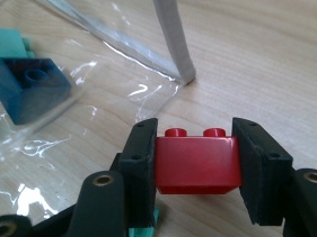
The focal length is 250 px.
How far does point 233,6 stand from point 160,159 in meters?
0.145

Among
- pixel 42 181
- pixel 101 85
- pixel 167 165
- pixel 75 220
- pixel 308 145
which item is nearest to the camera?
pixel 75 220

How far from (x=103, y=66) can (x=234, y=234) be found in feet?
0.445

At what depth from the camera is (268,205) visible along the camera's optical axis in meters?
0.071

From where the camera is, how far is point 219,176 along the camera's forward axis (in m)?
0.083

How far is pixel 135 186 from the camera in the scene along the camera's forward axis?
72mm

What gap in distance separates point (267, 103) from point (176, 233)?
8.9cm

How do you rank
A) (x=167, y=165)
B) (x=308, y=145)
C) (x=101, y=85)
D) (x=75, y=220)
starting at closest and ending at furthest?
1. (x=75, y=220)
2. (x=167, y=165)
3. (x=308, y=145)
4. (x=101, y=85)

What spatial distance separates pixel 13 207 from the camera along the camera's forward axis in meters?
0.147

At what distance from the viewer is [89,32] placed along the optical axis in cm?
19.4

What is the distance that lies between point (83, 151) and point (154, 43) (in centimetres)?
9.0

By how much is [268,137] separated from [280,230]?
6.3 centimetres

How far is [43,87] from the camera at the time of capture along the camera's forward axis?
0.502ft

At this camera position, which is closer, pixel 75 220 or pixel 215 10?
pixel 75 220

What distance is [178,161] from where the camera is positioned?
8.6cm

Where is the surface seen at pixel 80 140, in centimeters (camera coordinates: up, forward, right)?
(-1.3, 15.7, -4.8)

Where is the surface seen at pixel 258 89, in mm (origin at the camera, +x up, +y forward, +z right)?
(18, 147, 62)

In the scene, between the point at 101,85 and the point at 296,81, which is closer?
the point at 296,81

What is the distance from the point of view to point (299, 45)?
0.504 feet

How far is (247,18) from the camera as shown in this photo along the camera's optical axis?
6.73 inches

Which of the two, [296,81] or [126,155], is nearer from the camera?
[126,155]

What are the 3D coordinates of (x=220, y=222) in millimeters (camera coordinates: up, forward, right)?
(-53, 121, 31)

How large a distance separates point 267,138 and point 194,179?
0.028m
